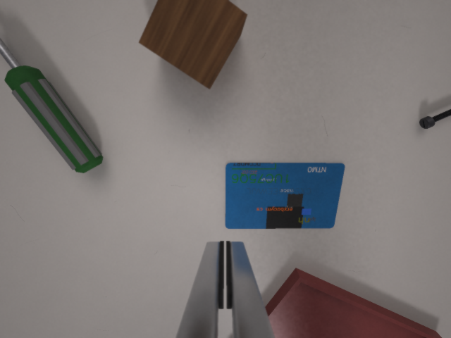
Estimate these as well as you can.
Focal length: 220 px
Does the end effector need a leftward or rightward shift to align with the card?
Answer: right
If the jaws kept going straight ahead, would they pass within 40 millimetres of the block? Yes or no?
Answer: No.
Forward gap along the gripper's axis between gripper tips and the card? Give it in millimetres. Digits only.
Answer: 54
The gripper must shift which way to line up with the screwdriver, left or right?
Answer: left
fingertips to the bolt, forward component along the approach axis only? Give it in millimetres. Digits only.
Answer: 48
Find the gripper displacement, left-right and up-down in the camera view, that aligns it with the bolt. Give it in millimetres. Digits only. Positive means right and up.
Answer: (134, 60)
